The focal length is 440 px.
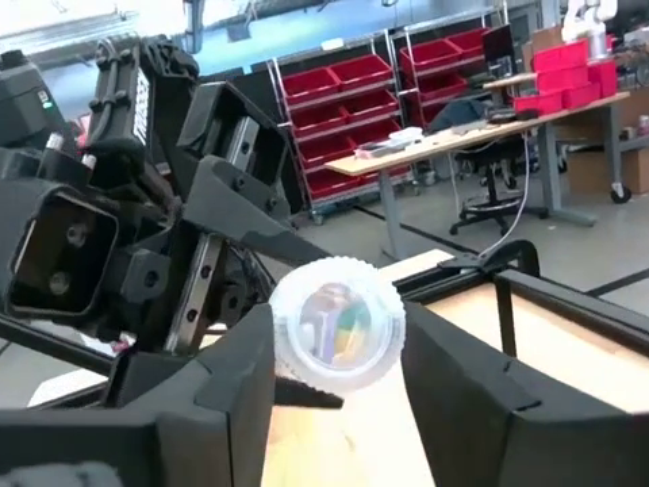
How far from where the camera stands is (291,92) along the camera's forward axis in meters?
4.620

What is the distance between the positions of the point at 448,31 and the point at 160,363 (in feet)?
18.010

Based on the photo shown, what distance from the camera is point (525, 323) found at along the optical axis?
55.4 cm

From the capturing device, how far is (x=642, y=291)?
2170 mm

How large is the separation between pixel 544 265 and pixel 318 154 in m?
2.618

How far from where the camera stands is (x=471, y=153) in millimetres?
3420

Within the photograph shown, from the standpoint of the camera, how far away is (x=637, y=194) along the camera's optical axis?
338.0cm

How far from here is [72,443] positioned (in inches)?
1.32

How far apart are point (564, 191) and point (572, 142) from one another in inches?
18.25

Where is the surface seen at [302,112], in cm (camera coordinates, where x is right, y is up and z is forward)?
(-24.7, 137.2, 460.5)

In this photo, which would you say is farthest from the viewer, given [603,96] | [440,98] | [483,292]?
[440,98]

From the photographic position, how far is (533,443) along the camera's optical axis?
5.6cm

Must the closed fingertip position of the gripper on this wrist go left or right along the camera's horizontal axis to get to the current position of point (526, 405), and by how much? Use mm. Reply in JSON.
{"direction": "right", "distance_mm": 25}

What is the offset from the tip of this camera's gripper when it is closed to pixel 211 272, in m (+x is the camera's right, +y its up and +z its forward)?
(-0.053, 0.006, 0.083)

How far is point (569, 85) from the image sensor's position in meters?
2.790

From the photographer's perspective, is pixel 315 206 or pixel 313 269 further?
pixel 315 206

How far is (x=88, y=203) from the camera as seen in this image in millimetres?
161

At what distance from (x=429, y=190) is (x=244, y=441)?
5.073m

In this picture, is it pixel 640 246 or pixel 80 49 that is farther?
pixel 80 49

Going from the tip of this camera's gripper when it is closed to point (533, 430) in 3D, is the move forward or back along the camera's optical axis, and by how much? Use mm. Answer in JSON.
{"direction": "back", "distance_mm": 53}

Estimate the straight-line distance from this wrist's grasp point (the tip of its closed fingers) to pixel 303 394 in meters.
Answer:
0.054

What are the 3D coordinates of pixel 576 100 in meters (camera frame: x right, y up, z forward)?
(1.553, 0.884, 2.814)

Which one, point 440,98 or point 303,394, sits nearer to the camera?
point 303,394

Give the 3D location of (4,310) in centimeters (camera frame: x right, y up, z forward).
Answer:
(-10.5, -2.2, 13.5)

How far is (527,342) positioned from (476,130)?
259.0 cm

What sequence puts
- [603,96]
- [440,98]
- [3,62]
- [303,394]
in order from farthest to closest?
[440,98] → [603,96] → [3,62] → [303,394]

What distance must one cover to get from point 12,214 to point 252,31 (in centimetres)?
528.9
